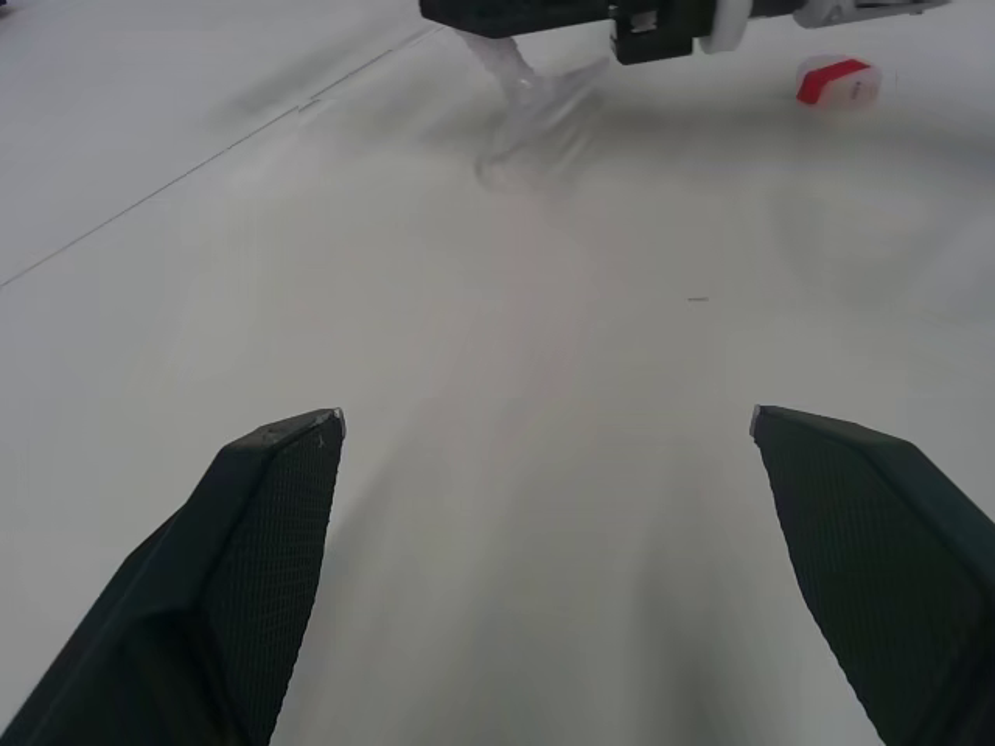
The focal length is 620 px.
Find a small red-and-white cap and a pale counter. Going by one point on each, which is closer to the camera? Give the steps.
Small red-and-white cap: at (834, 83), depth ≈ 29.7 cm
Pale counter: at (513, 513), depth ≈ 15.5 cm
Compare the depths: 15.5 < 29.7
Answer: pale counter
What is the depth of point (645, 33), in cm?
21.2
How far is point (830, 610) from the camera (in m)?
0.081
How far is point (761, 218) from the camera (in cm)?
24.4
